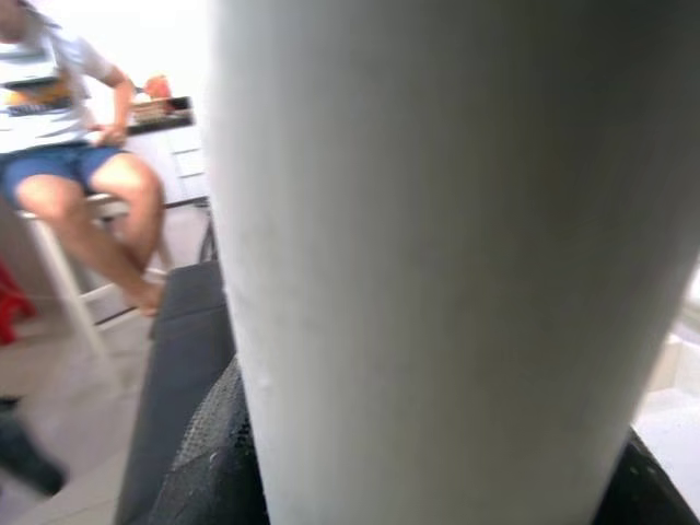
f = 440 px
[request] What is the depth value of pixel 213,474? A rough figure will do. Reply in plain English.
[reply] Seen from the camera, pixel 213,474 lies at a depth of 6 cm.
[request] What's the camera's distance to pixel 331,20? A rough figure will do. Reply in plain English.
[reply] In camera coordinates, pixel 331,20 has a depth of 4 cm.
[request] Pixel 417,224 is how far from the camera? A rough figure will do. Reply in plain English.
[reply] Relative to the camera, pixel 417,224 sits at a depth of 4 cm.
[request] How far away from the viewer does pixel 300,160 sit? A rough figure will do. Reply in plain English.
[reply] Pixel 300,160 is at a depth of 5 cm.
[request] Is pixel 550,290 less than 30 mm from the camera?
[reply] no
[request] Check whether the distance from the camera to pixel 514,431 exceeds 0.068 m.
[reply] no
